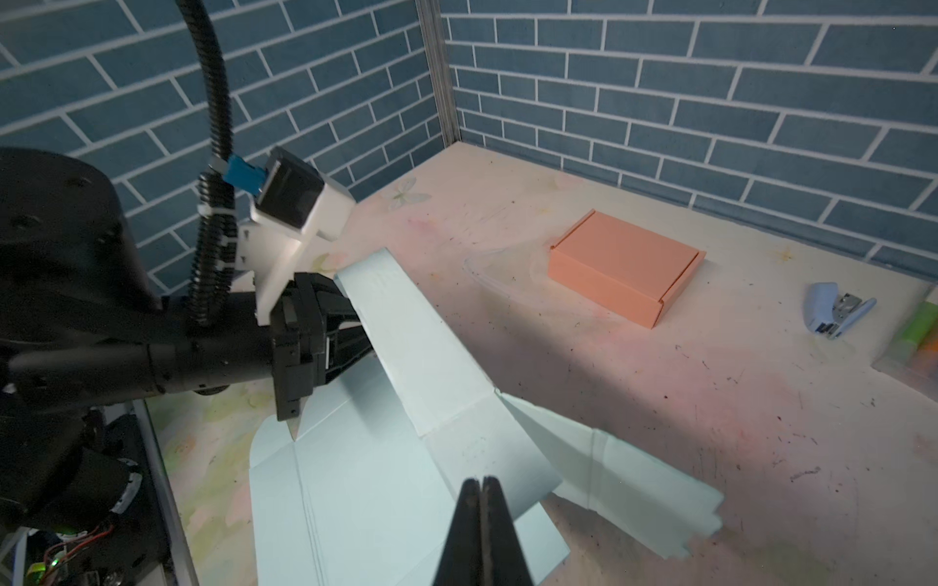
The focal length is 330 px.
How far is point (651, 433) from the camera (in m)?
0.32
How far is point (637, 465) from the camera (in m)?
0.13
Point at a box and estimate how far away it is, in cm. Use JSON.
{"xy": [627, 267], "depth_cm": 39.7}
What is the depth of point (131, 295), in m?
0.16
